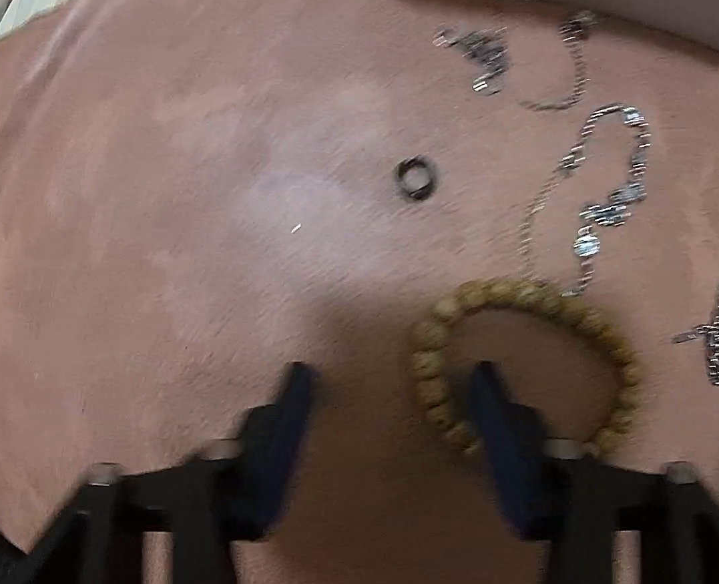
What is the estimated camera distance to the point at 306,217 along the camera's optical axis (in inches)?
5.00

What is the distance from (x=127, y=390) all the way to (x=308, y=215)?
93 millimetres

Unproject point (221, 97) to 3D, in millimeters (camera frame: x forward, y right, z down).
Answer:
(130, -51, -69)

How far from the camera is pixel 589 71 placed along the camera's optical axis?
12.0cm

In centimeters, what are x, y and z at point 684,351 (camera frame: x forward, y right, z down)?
(11.6, 12.0, 2.5)

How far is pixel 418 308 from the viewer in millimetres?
124

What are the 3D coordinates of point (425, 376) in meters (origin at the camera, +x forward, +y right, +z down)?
(0.121, 0.020, 0.026)

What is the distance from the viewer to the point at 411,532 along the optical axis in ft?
0.404

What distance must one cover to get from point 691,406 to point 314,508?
5.75 inches

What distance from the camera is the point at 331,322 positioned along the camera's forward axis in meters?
0.126

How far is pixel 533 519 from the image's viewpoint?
63 millimetres

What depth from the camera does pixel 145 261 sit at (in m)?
0.131

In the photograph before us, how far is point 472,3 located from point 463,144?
6.3cm

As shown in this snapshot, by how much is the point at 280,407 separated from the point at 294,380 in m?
0.013

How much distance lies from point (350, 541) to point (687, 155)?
193 mm

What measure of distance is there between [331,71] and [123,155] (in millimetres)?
85

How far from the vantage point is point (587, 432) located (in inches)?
4.67

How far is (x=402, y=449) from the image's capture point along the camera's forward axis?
12.4 cm
